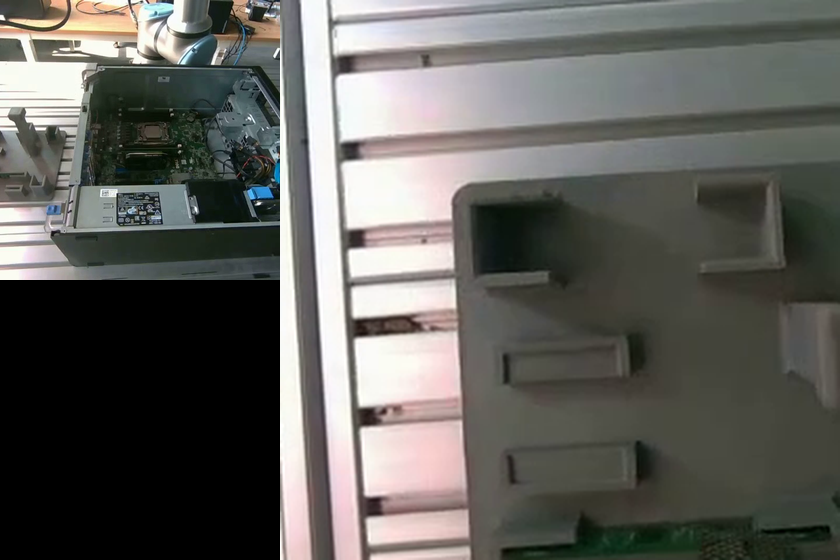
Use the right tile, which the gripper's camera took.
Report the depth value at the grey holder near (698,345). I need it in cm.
Approx. 36 cm.

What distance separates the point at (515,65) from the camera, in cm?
Approx. 38 cm.

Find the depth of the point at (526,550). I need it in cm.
Approx. 35 cm.

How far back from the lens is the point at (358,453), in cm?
Approx. 39 cm.

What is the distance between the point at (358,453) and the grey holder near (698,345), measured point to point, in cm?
Approx. 16 cm.

